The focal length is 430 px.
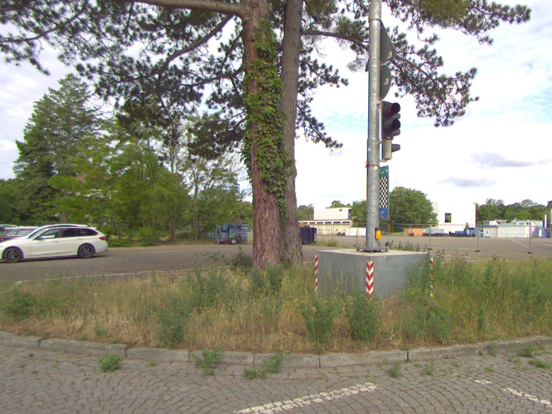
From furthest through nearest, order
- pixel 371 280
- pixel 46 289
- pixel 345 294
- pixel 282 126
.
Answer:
1. pixel 282 126
2. pixel 46 289
3. pixel 371 280
4. pixel 345 294

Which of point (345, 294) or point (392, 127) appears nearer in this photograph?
point (345, 294)

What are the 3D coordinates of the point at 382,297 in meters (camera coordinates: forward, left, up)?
(6.29, -1.59, -1.30)

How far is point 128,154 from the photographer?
28.7 metres

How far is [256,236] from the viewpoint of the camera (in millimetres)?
9566

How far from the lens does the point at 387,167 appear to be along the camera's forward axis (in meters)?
6.91

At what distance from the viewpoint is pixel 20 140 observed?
82482 millimetres

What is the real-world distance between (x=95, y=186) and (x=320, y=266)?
27237 millimetres

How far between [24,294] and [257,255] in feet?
14.6

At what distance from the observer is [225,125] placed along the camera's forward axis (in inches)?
566

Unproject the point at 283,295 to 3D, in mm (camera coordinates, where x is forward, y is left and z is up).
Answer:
(7215, -130, -1452)

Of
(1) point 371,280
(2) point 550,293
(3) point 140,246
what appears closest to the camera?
(1) point 371,280

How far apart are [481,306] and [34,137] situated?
8957 cm

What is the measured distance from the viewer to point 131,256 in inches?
724

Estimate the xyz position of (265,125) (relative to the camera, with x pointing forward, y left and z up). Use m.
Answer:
(9.38, 0.23, 1.70)

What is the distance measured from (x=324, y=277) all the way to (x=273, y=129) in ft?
13.2

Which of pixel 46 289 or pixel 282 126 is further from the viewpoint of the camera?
pixel 282 126

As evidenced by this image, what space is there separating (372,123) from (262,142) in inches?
114

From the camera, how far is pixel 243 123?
9.76 metres

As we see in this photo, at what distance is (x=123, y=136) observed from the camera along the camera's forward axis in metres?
30.2

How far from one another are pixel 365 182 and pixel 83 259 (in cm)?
1424

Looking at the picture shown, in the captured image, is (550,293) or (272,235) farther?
(272,235)

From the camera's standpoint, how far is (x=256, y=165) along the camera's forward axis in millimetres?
9475
